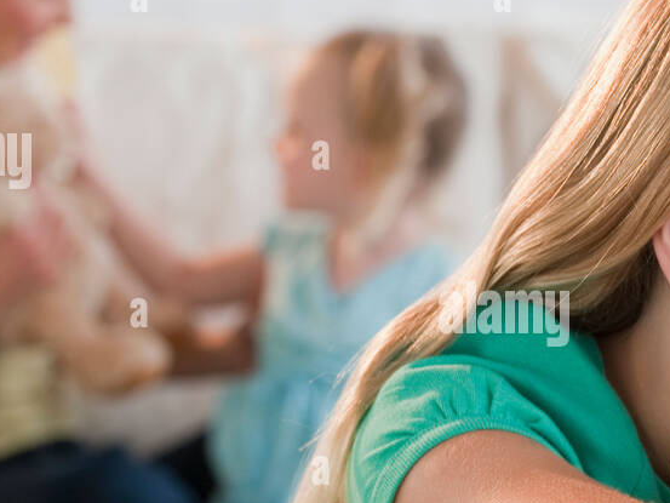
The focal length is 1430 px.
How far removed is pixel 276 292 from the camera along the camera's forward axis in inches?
70.6

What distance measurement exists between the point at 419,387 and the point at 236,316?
1.40 metres

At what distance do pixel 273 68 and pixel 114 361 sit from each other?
49cm

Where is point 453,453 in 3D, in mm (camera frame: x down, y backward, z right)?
(86, -606, 50)

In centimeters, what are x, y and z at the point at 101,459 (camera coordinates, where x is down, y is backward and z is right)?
(24, -165, -26)

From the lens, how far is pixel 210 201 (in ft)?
6.42

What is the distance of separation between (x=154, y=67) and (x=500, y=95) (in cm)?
47

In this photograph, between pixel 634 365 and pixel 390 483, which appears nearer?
pixel 390 483

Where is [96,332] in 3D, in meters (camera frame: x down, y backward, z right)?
(0.10, -1.77, -0.29)

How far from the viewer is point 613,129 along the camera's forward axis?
2.26 feet

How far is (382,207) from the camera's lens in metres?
1.77

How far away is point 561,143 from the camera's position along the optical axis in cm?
72

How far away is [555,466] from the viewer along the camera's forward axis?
590 millimetres

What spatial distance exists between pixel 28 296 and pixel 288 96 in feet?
1.35

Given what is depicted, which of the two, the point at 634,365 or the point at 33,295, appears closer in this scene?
the point at 634,365

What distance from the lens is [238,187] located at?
195 cm

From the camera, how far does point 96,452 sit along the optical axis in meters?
1.71

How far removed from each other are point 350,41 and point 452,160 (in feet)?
0.64

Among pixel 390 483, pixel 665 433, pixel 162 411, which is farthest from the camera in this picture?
pixel 162 411

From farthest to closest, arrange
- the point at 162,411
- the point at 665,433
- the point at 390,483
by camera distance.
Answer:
the point at 162,411
the point at 665,433
the point at 390,483

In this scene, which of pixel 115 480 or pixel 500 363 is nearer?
pixel 500 363

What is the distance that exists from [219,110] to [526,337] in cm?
131

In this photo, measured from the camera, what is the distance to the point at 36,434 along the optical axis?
1.78 metres
